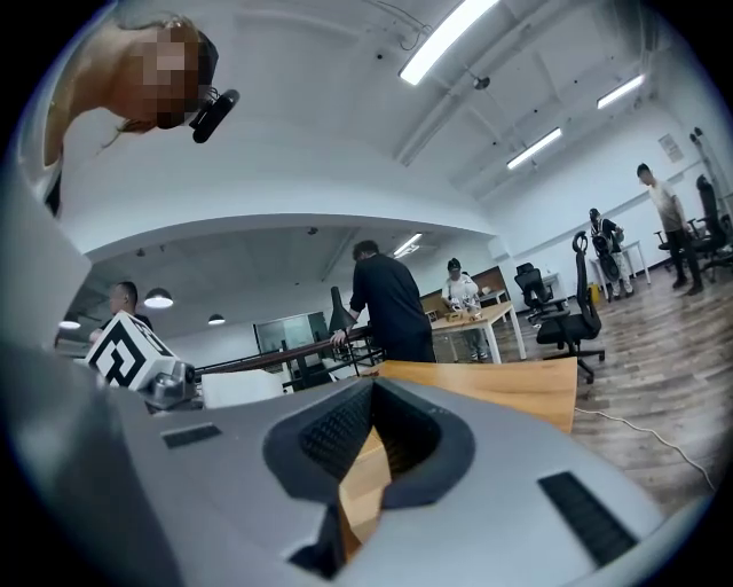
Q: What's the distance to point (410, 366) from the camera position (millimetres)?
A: Around 879 millimetres.
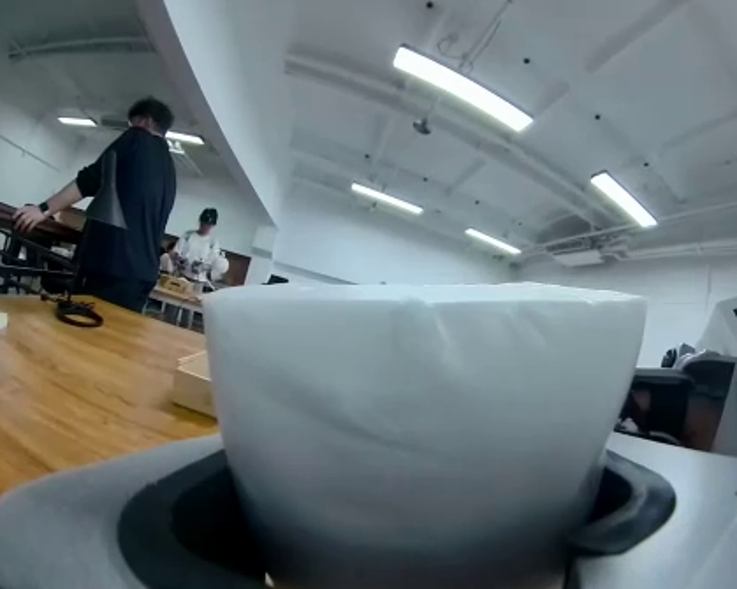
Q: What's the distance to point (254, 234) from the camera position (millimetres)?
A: Around 5182 millimetres.
